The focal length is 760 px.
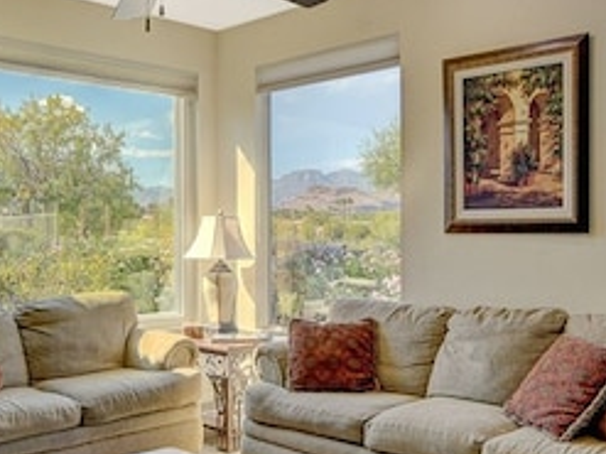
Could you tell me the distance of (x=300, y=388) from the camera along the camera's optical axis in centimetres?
383

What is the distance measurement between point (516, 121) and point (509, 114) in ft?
0.19

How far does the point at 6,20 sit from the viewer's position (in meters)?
4.35

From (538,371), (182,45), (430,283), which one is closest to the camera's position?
(538,371)

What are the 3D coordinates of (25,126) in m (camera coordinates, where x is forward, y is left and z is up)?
(4.58, 1.70, 0.62)

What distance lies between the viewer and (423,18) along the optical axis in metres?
4.33

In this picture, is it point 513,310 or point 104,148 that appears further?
point 104,148

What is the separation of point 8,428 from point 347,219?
239 cm

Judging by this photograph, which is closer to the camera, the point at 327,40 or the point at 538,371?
the point at 538,371

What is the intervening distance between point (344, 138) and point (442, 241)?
1.02m

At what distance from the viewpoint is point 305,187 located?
507 centimetres

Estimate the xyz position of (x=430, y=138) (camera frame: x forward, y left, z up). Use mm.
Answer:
(4322, -703, 494)

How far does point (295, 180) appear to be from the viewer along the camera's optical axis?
202 inches

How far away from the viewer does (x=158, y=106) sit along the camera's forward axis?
532 cm

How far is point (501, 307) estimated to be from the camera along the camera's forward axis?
3.87 meters

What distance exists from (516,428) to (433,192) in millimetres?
1572

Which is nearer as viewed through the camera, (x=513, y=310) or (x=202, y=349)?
(x=513, y=310)

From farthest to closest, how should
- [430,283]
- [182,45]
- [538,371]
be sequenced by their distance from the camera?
1. [182,45]
2. [430,283]
3. [538,371]

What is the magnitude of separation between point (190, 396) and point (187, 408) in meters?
0.08

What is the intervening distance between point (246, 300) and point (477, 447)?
102 inches

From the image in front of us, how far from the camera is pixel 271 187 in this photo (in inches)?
207

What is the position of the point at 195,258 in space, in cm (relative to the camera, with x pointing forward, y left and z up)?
(490, 71, -21)

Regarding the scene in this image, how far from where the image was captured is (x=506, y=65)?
156 inches
